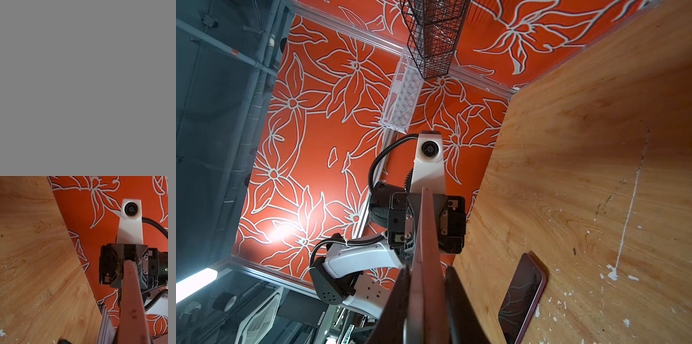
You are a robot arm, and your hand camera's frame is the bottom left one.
- Any idea how far the surface at (49, 310) is from the surface at (152, 189), in cm?
- 54.7 cm
- Any idea how far the surface at (59, 191) is from the surface at (109, 323), in cm?
- 63.5 cm
- Any idea how far the surface at (88, 324) is from the surface at (45, 242), in cm?
- 30.9 cm
- Is it the surface at (45, 242) or the surface at (109, 323) that's farther from the camera?
- the surface at (109, 323)
- Is the camera more than 38 cm away from the surface at (59, 191)? (Y/N)
- Y
- depth from camera for the surface at (152, 189)
Report lengths in cm.
- 53.2 cm
- Between the surface at (88, 324) and the surface at (49, 310), which is at greater depth?
- the surface at (88, 324)
